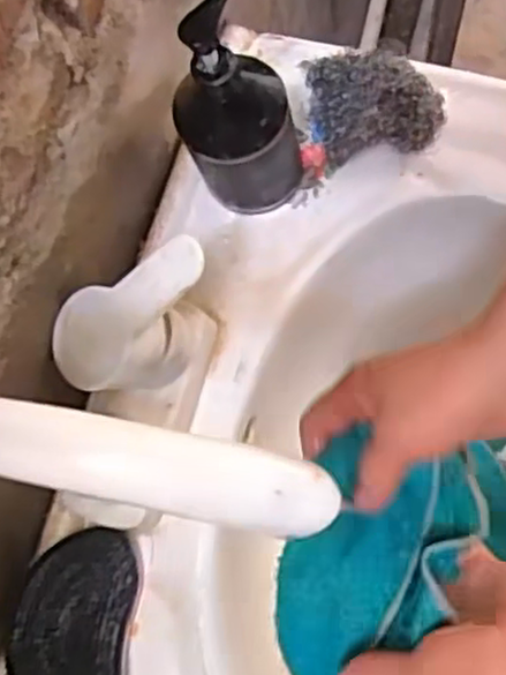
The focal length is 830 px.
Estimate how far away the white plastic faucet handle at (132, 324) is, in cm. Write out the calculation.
Edges: (53, 328), (214, 328)
Real span: about 8.8 cm
Apparent span = 214 - 53 = 161 px
Depth = focal length * real span / apparent span = 830 * 8.8 / 161 = 45.4 cm
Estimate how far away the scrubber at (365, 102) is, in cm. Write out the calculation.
Edges: (305, 115), (445, 115)
Real span: about 9.7 cm
Apparent span = 445 - 305 = 140 px
Depth = focal length * real span / apparent span = 830 * 9.7 / 140 = 57.5 cm
